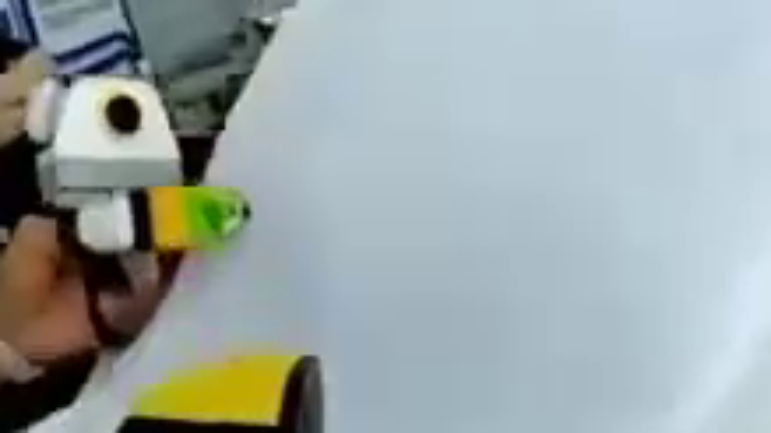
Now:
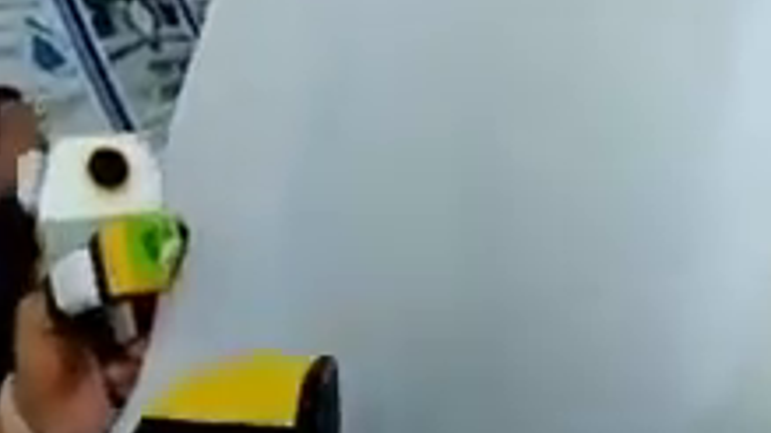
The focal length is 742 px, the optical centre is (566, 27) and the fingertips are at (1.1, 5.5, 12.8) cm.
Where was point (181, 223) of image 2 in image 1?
[245, 204]
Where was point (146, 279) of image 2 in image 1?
[196, 240]
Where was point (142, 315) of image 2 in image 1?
[167, 264]
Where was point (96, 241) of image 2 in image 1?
[143, 196]
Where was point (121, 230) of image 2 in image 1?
[178, 195]
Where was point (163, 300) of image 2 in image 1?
[192, 256]
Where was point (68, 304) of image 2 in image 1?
[95, 241]
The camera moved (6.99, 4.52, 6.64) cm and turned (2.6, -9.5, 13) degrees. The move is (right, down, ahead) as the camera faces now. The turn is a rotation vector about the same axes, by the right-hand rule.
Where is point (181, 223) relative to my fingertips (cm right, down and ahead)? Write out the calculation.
In image 1: (245, 204)
Lens distortion: too large to triangulate
Depth ≈ 21.5 cm
Right of the camera ≈ -12.7 cm
Down from the camera ≈ 6.5 cm
From the fingertips = (right, down, depth) - fingertips = (-12.7, 6.5, 21.5) - (1.1, 5.5, 12.8) = (-13.8, 1.0, 8.7) cm
Between the fingers? no
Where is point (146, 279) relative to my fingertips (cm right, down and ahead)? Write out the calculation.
In image 1: (196, 240)
Lens distortion: too large to triangulate
Depth ≈ 21.5 cm
Right of the camera ≈ -14.4 cm
Down from the camera ≈ 8.7 cm
From the fingertips = (right, down, depth) - fingertips = (-14.4, 8.7, 21.5) - (1.1, 5.5, 12.8) = (-15.5, 3.2, 8.7) cm
Between the fingers? no
